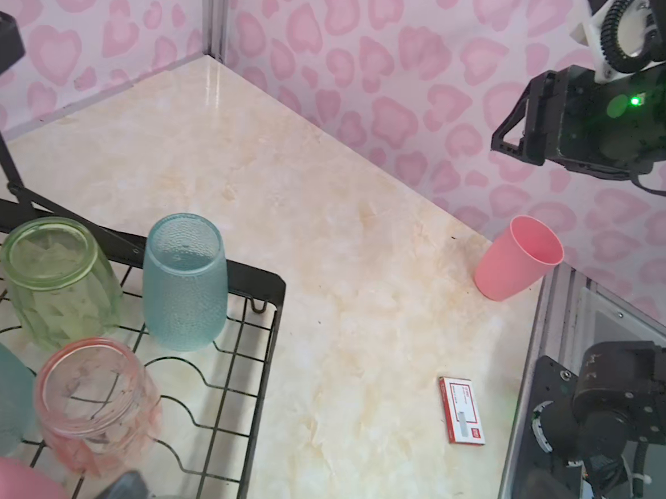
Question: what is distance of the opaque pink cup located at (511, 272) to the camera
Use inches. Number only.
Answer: 20.5

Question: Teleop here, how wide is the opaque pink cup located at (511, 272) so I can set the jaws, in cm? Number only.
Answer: 7.5

